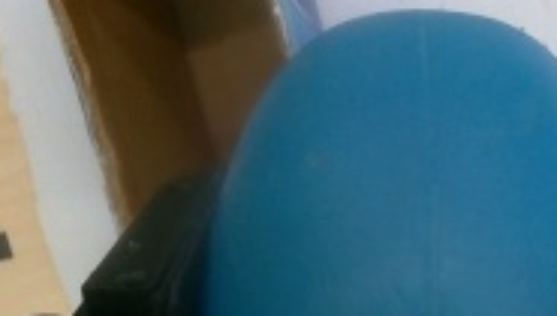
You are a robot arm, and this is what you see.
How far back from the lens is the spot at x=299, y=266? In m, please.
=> The camera is 0.074 metres from the spot at x=299, y=266.
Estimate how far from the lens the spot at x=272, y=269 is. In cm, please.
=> It's roughly 7.6 centimetres from the lens.
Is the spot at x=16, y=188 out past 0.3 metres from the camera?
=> Yes
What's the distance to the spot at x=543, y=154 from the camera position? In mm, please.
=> It's roughly 78 millimetres from the lens.
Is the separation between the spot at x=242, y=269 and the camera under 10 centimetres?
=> Yes
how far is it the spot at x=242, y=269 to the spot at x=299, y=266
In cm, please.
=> I'd say 0.8 centimetres.
